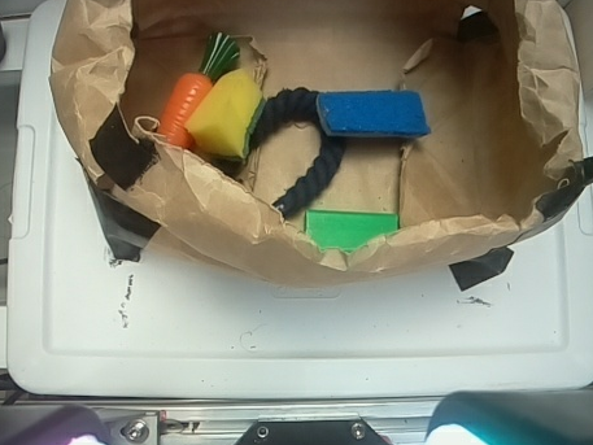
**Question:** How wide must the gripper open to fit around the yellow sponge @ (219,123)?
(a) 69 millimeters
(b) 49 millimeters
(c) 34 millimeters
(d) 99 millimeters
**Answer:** (c) 34 millimeters

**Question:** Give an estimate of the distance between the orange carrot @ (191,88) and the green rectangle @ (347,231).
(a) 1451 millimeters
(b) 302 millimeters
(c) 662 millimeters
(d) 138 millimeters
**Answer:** (d) 138 millimeters

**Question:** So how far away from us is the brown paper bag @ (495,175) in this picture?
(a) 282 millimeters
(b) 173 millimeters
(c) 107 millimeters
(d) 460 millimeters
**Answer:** (a) 282 millimeters

